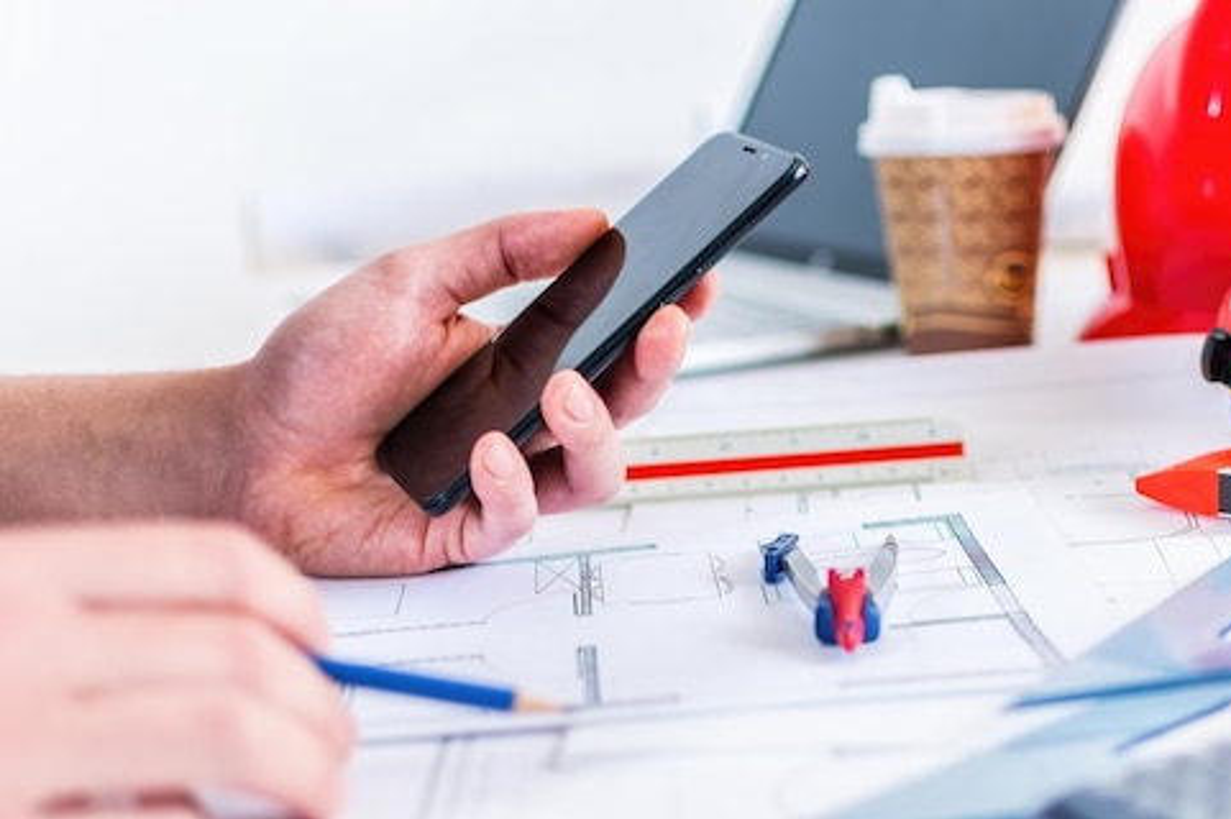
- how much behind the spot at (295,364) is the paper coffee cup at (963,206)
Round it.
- approx. 21 centimeters
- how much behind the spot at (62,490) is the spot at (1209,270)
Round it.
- approx. 17 centimeters
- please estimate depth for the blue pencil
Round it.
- approx. 82 centimeters
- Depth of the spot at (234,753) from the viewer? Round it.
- approx. 73 centimeters
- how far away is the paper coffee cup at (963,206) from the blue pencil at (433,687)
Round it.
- approx. 46 centimeters
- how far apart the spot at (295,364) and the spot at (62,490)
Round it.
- approx. 9 centimeters
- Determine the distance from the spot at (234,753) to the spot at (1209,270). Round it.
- approx. 57 centimeters
